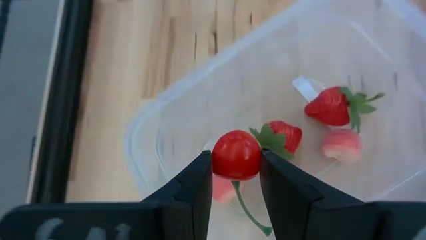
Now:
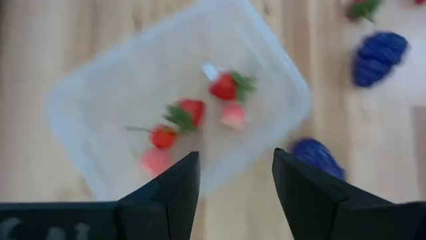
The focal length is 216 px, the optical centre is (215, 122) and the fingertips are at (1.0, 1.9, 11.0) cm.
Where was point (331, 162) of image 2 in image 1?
out of view
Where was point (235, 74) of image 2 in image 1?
[344, 88]
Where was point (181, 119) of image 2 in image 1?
[268, 143]
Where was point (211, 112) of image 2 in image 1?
[308, 142]
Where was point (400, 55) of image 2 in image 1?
out of view
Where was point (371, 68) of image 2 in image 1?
out of view
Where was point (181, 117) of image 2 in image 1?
[268, 141]
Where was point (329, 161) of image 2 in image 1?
out of view
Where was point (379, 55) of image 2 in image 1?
out of view
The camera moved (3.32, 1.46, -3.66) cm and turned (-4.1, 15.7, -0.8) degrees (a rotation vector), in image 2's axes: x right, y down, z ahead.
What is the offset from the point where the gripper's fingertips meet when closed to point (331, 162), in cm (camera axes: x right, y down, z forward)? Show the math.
Match in image 1: out of view, so can't triangulate
Estimated depth ≈ 22.4 cm
Right of the camera ≈ 12.2 cm
Down from the camera ≈ 4.2 cm
From the fingertips = (right, down, depth) − fingertips = (12.2, 4.2, 22.4) − (1.0, 1.9, 11.0) = (11.2, 2.3, 11.4) cm
Would closing now pinch that exact spot? no
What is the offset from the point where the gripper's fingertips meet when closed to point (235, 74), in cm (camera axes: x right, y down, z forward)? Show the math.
Match in image 1: (344, 88)
Lens distortion: small
Corrected for the turn = (344, 88) rotated by (4.1, -15.7, 0.8) degrees = (275, 78)
Shift in x = 275 − 235 = 40 px
Pixels from centre = 275 − 215 = 60 px
Depth = (focal length × move right − pixels from centre × move ahead) ÷ shift = (216 × 3.32 − 60 × (-3.66)) ÷ 40 = (717.12 − (-219.6)) ÷ 40 = 936.72 ÷ 40 = 23.4 cm
Right of the camera = (x − centre x) × depth ÷ focal length = (235 − 215) × 23.4 ÷ 216 = 2.2 cm
Down from the camera = (y − centre y) × depth ÷ focal length = (74 − 122) × 23.4 ÷ 216 = -5.2 cm
From the fingertips = (right, down, depth) − fingertips = (2.2, -5.2, 23.4) − (1.0, 1.9, 11.0) = (1.2, -7.1, 12.4) cm
Would closing now pinch that exact spot? no
